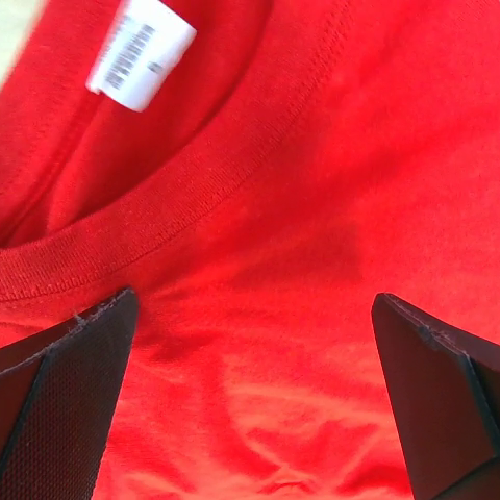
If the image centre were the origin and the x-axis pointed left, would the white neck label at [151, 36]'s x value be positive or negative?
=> positive
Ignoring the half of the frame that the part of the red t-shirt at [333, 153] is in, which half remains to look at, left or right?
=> left
